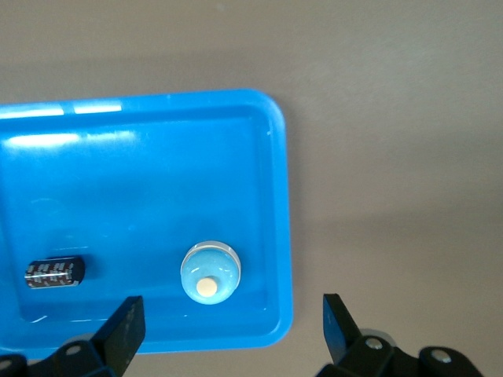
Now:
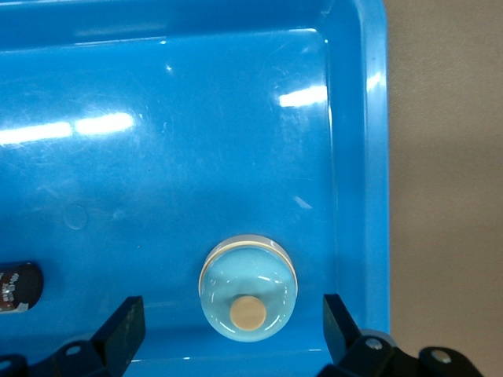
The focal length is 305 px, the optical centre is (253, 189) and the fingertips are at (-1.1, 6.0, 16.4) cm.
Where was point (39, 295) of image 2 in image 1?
[83, 276]
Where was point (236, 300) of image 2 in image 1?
[200, 279]
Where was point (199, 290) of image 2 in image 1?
[181, 274]
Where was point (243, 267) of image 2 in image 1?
[205, 260]
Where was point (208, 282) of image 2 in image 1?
[185, 269]
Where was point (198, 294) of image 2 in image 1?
[180, 276]
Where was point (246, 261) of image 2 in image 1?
[207, 257]
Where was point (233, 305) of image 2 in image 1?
[199, 282]
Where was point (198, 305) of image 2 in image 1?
[181, 283]
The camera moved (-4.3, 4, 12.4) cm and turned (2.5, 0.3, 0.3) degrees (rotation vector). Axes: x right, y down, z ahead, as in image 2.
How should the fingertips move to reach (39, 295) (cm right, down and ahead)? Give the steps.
Same point in image 1: (83, 276)
Lens distortion: small
With the camera's turn undone = (83, 276) rotated by (-2.5, -0.3, -0.3) degrees = (79, 292)
Shift in x = 79 - 39 = 40 px
Pixels from centre = 79 - 253 = -174 px
Depth = (focal length * move right - pixels from centre * move ahead) / shift = (305 * (-4.3) - (-174) * 12.4) / 40 = (-1311.5 - (-2157.6)) / 40 = 846.1 / 40 = 21.2 cm
Right of the camera ~ -15.0 cm
Down from the camera ~ 7.5 cm
From the fingertips = (right, down, depth) - fingertips = (-15.0, 7.5, 21.2) - (-1.1, 6.0, 16.4) = (-13.9, 1.5, 4.8) cm
Would the fingertips close on that exact spot? no
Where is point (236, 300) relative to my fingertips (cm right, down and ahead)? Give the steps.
Same point in image 1: (200, 279)
Lens distortion: small
With the camera's turn undone = (200, 279) rotated by (-2.5, -0.3, -0.3) degrees = (198, 294)
Shift in x = 198 - 236 = -38 px
Pixels from centre = 198 - 253 = -55 px
Depth = (focal length * move right - pixels from centre * move ahead) / shift = (305 * (-4.3) - (-55) * 12.4) / (-38) = (-1311.5 - (-682)) / (-38) = -629.5 / (-38) = 16.6 cm
Right of the camera = (x - centre x) * depth / focal length = (236 - 253) * 16.6 / 305 = -0.9 cm
Down from the camera = (y - centre y) * depth / focal length = (300 - 189) * 16.6 / 305 = 6.0 cm
From the fingertips = (right, down, depth) - fingertips = (-0.9, 6.0, 16.6) - (-1.1, 6.0, 16.4) = (0.2, 0.0, 0.2) cm
Would the fingertips close on that exact spot? yes
